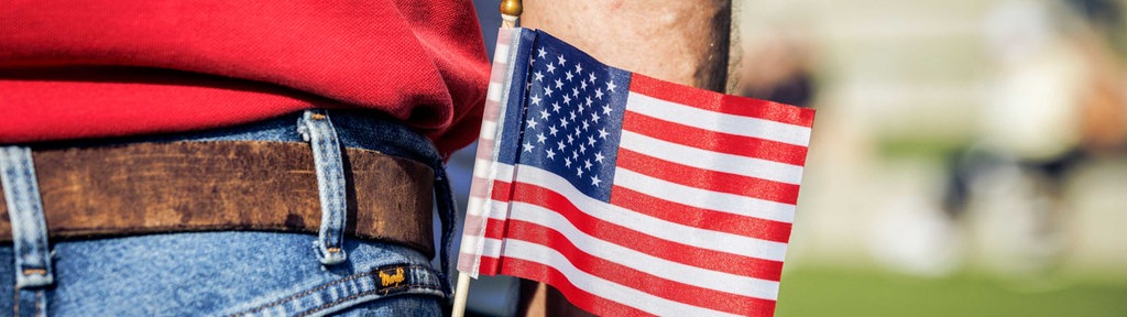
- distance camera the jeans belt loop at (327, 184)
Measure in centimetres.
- About 73.9 centimetres from the camera.
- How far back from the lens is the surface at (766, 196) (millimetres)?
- About 916 millimetres from the camera.
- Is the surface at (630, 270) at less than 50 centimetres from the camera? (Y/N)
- N
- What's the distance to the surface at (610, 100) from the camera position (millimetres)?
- It's 918 millimetres away.
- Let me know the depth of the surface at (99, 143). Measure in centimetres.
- Close to 70.1 centimetres.
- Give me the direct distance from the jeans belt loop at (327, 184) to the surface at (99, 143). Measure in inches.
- That's roughly 3.8 inches.
